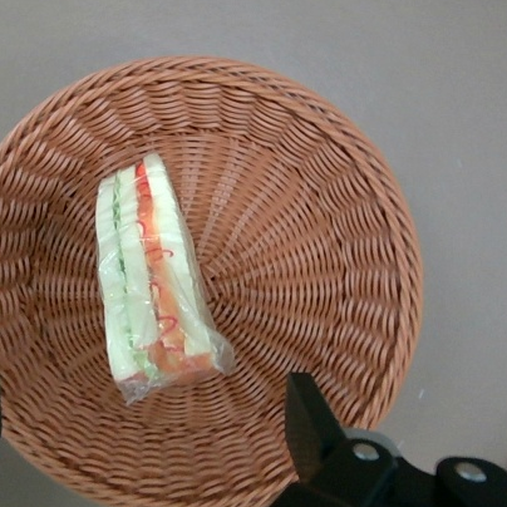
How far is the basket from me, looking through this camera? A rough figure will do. Maybe 34 cm.
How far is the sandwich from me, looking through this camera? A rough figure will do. Maybe 25 cm.
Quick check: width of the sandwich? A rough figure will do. 5 cm
